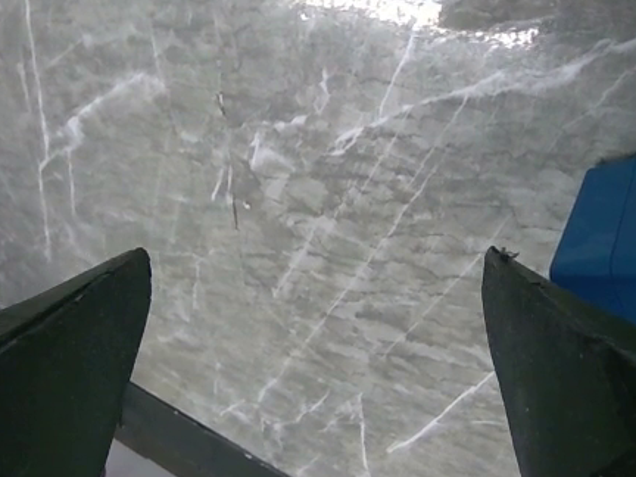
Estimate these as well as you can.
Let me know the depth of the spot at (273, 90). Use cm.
23.4 centimeters

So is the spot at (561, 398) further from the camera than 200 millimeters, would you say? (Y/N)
N

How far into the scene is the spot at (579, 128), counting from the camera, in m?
0.177 meters

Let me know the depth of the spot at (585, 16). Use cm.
15.7 centimeters

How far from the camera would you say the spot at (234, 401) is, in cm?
42.4 centimeters

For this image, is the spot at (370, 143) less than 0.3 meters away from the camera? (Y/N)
Y

